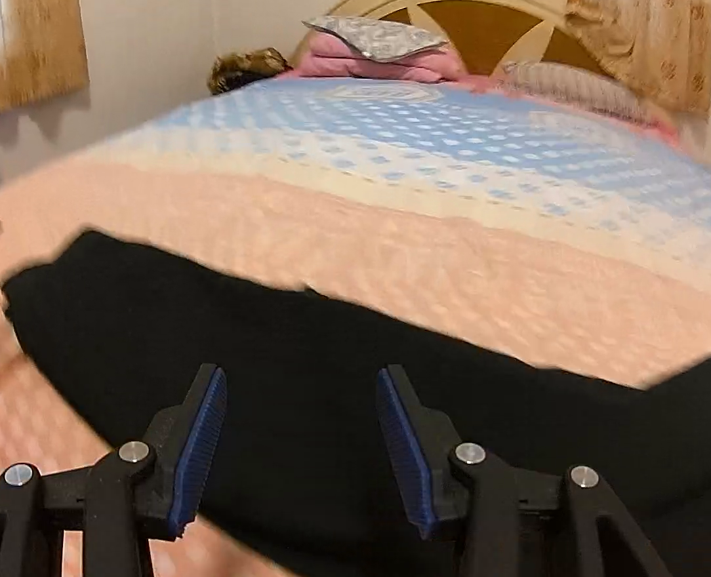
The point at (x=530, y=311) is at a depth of 29 centimetres.
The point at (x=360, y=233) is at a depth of 40 centimetres.
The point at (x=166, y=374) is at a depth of 23 centimetres.
